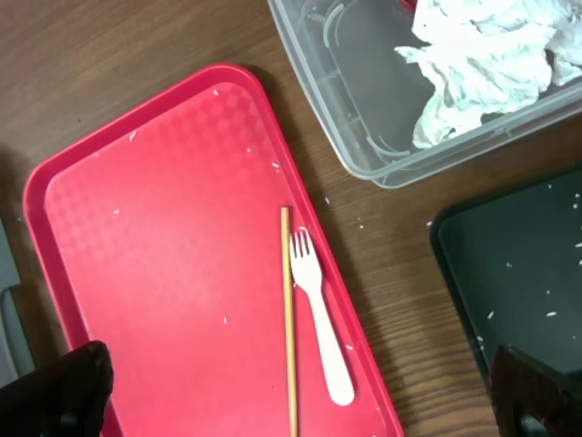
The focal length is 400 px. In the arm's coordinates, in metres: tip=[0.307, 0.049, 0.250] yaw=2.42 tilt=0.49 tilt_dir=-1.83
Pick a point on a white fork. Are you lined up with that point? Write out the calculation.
White fork: at (307, 272)
Going straight down, the gripper lands at: (369, 260)
Gap right in the picture ≈ -0.053 m
Gap up in the picture ≈ -0.012 m
Picture right, in the arm's axes = (cos(yaw), sin(yaw)) = (cos(2.42), sin(2.42)) = (-0.751, 0.661)
Picture up, in the arm's axes = (-sin(yaw), cos(yaw)) = (-0.661, -0.751)
Move = gap right · picture right + gap up · picture up = -0.053 · (-0.751, 0.661) + (-0.012) · (-0.661, -0.751) = (0.048, -0.026) m
Target = tip + move = (0.307, 0.049) + (0.048, -0.026) = (0.355, 0.023) m
Length of the move = √(0.048² + (-0.026)²) = 0.055 m
Lined up (within 0.02 m)? 0.055 ≥ 0.02, so no
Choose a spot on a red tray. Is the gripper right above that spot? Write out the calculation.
Red tray: at (155, 199)
Going straight down, the gripper lands at: (369, 260)
Gap right in the picture ≈ -0.214 m
Gap up in the picture ≈ 0.054 m
Picture right, in the arm's axes = (cos(yaw), sin(yaw)) = (cos(2.42), sin(2.42)) = (-0.751, 0.661)
Picture up, in the arm's axes = (-sin(yaw), cos(yaw)) = (-0.661, -0.751)
Move = gap right · picture right + gap up · picture up = -0.214 · (-0.751, 0.661) + 0.054 · (-0.661, -0.751) = (0.125, -0.182) m
Target = tip + move = (0.307, 0.049) + (0.125, -0.182) = (0.432, -0.133) m
Length of the move = √(0.125² + (-0.182)²) = 0.221 m
Lined up (within 0.02 m)? 0.221 ≥ 0.02, so no
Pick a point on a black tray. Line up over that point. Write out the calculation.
Black tray: at (506, 236)
Going straight down, the gripper lands at: (369, 260)
Gap right in the picture ≈ 0.111 m
Gap up in the picture ≈ 0.023 m
Picture right, in the arm's axes = (cos(yaw), sin(yaw)) = (cos(2.42), sin(2.42)) = (-0.751, 0.661)
Picture up, in the arm's axes = (-sin(yaw), cos(yaw)) = (-0.661, -0.751)
Move = gap right · picture right + gap up · picture up = 0.111 · (-0.751, 0.661) + 0.023 · (-0.661, -0.751) = (-0.099, 0.056) m
Target = tip + move = (0.307, 0.049) + (-0.099, 0.056) = (0.208, 0.105) m
Length of the move = √((-0.099)² + 0.056²) = 0.114 m
Already lined up (within 0.02 m)? 0.114 ≥ 0.02, so no
